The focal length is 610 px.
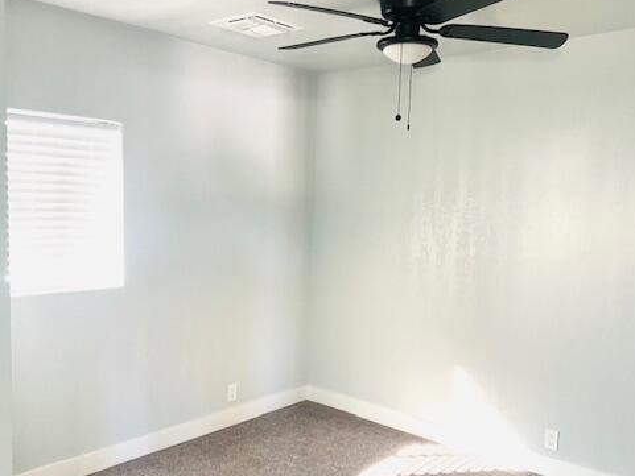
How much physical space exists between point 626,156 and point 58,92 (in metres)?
3.05

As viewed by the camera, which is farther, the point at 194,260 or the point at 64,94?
the point at 194,260

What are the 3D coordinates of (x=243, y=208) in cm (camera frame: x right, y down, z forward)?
(-52, -20, 427)

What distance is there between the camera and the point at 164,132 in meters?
3.71

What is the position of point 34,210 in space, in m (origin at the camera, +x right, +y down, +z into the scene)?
(-1.48, -0.14, 3.17)

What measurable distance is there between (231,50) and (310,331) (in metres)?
2.21

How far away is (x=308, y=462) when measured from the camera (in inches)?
146

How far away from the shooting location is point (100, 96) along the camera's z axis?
3.40 metres

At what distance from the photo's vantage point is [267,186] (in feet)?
14.5

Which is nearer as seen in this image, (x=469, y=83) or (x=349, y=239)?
(x=469, y=83)

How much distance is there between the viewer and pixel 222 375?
420 centimetres

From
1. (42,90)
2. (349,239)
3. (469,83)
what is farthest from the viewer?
(349,239)

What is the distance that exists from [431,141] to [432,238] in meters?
0.65

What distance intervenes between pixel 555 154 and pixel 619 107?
41 cm

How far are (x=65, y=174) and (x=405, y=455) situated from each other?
2.66 metres

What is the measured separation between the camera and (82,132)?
338 centimetres

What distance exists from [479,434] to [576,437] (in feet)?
2.01

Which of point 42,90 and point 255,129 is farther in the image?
point 255,129

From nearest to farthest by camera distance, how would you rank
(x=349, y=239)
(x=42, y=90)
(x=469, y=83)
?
(x=42, y=90)
(x=469, y=83)
(x=349, y=239)

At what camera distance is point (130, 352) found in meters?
3.63

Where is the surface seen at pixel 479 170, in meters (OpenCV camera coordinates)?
(1.03, -0.43, 3.87)

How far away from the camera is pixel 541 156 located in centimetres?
360

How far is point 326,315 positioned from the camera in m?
4.75
